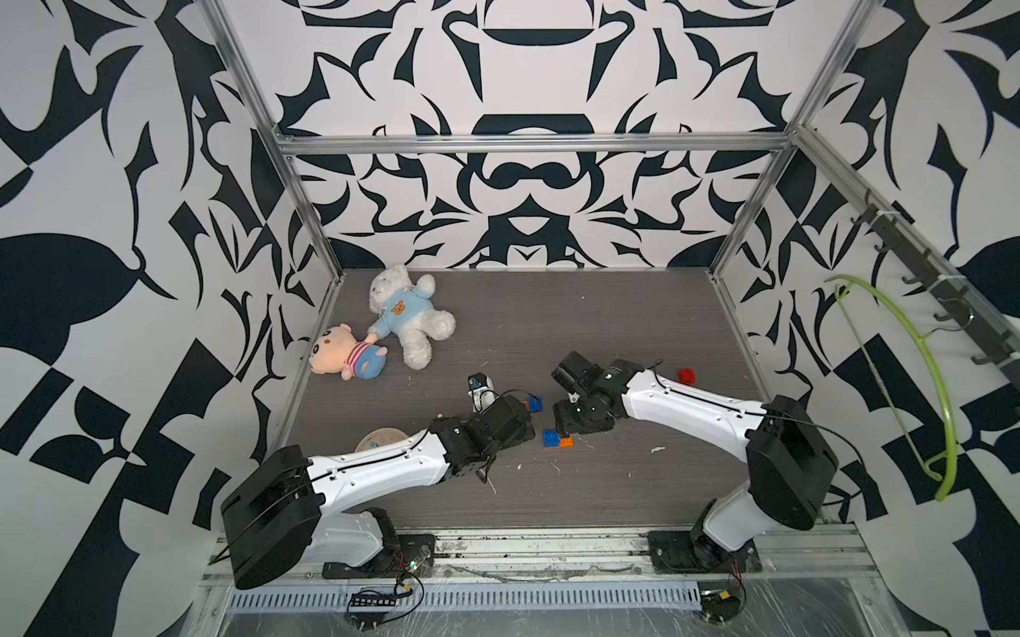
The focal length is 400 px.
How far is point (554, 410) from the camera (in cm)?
79.2
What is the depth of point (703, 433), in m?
0.52
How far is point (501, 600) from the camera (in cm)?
71.3
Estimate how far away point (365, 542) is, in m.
0.60
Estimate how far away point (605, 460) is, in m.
0.88
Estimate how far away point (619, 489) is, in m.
0.84
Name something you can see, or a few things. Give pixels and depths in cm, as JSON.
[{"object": "white cable duct", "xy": [560, 598], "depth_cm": 71.5}, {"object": "white teddy bear blue shirt", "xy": [414, 320], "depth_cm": 101.6}, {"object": "pink doll plush toy", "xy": [366, 360], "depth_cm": 93.8}]
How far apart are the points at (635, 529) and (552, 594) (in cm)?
19.8
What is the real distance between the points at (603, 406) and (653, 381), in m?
0.08
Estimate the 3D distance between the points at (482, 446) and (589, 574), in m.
0.35
